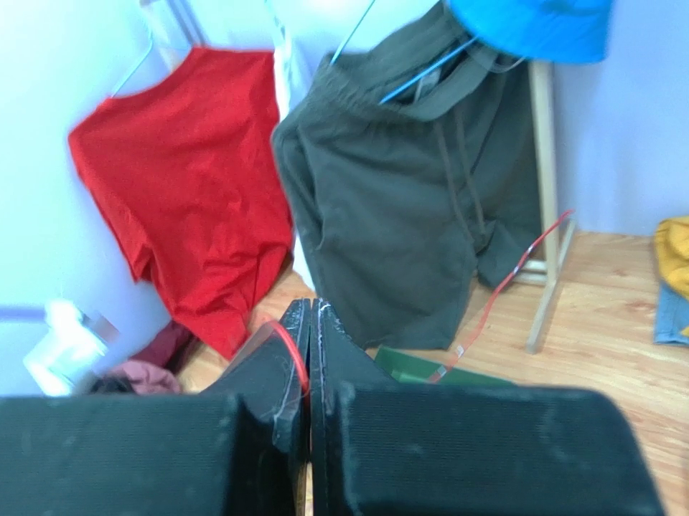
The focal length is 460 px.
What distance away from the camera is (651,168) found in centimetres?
69.4

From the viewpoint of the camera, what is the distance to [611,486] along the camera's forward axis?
3.1cm

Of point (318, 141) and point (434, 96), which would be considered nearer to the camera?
point (318, 141)

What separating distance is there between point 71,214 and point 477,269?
0.687 metres

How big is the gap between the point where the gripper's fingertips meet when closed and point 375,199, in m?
0.444

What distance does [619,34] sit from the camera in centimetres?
59.4

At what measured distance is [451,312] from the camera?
0.743 meters

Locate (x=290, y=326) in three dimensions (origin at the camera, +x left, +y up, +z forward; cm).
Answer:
(1.4, -1.7, 11.5)

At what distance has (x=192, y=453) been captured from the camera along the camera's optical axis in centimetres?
3.1

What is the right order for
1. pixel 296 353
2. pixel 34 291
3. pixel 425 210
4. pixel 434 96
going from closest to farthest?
pixel 296 353 < pixel 434 96 < pixel 425 210 < pixel 34 291

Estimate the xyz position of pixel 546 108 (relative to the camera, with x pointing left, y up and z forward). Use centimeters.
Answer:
(-23.2, 17.3, 55.0)

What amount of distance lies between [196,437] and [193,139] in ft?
2.864

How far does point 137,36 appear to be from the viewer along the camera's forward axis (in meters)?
0.803

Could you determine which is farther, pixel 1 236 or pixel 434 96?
pixel 1 236

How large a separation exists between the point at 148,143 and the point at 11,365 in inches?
17.36

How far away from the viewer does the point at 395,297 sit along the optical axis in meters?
0.705

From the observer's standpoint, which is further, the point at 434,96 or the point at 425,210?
the point at 425,210

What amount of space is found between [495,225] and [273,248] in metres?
0.446

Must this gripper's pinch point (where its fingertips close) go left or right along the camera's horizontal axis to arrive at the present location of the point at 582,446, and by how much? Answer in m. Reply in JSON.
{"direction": "right", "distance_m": 0.029}

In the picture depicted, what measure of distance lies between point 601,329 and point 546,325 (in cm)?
6.9

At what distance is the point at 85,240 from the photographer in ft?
2.596

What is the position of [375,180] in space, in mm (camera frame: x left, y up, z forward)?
(-37, 95, 575)

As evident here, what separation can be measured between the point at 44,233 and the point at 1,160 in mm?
130

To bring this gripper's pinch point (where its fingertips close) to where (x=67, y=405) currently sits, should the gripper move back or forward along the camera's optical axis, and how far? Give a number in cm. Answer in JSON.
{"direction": "back", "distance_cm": 11.6}

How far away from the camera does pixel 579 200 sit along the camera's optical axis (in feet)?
2.576

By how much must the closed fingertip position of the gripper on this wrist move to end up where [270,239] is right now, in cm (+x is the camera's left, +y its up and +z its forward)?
(14.1, 5.5, 79.1)

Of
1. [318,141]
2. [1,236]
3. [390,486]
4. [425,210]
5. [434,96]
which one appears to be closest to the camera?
[390,486]
